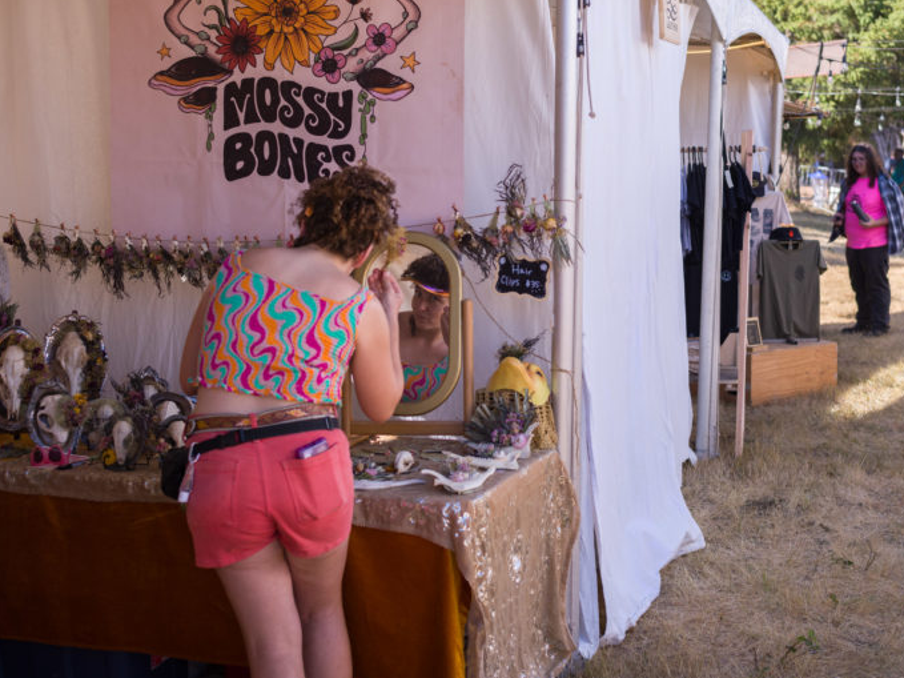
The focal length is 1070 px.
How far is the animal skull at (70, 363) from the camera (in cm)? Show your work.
Edge pixels: (63, 335), (84, 388)
Physical size: about 19.5 cm
Apparent size = sqrt((84 - 63)^2 + (388 - 335)^2) = 57 px
Distance from the camera = focal length * physical size / apparent size = 1070 * 19.5 / 57 = 366.1 cm
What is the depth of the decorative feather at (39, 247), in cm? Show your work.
Edge pixels: (33, 222), (48, 268)
Physical size: about 19.1 cm
Apparent size = sqrt((48 - 33)^2 + (268 - 222)^2) = 48 px
Distance from the camera = focal length * physical size / apparent size = 1070 * 19.1 / 48 = 425.8 cm
